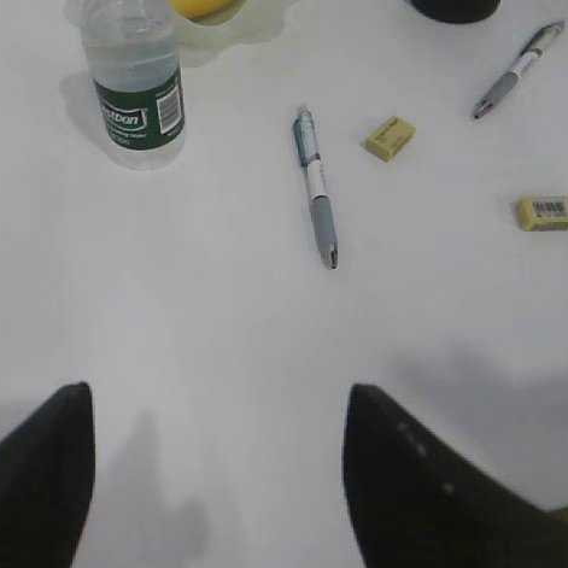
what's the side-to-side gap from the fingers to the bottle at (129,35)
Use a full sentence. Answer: The lateral move that lines the hand up with the bottle at (129,35) is 47 mm left.
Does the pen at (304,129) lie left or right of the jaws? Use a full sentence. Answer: For alignment with the pen at (304,129), the direction of travel is right.
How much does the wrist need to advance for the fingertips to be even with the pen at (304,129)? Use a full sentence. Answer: The axial distance from the jaws to the pen at (304,129) is 344 mm.
